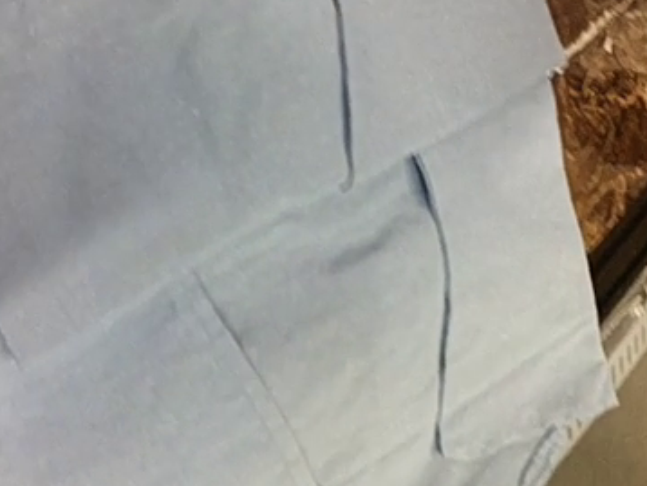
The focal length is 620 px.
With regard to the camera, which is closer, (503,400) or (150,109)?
(150,109)

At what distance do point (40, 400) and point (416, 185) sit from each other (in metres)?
0.14

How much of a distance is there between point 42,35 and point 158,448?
0.12m

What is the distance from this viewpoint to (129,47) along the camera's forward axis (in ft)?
0.49

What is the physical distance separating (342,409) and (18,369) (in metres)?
0.12

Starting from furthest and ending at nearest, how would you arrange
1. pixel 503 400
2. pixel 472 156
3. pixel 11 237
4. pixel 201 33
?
pixel 503 400, pixel 472 156, pixel 201 33, pixel 11 237

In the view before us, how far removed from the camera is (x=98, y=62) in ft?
0.47

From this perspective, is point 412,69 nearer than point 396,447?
Yes

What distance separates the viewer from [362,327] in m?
0.22

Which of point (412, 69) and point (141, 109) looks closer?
point (141, 109)

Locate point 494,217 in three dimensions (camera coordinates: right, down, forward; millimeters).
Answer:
(69, -10, 245)

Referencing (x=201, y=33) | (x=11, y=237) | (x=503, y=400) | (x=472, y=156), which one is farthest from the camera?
(x=503, y=400)

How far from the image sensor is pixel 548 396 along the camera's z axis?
293mm

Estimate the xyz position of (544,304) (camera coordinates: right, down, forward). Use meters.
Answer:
(0.104, 0.029, 0.278)

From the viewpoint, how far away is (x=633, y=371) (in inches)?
15.83

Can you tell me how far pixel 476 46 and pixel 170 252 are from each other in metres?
0.14

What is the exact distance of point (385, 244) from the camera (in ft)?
0.71

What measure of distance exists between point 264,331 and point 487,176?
0.354ft

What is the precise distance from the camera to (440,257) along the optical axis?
23.2 centimetres

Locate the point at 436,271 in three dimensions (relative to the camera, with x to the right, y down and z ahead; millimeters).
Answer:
(43, 11, 232)

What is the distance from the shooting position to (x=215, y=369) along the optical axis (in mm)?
185

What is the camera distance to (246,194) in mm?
179
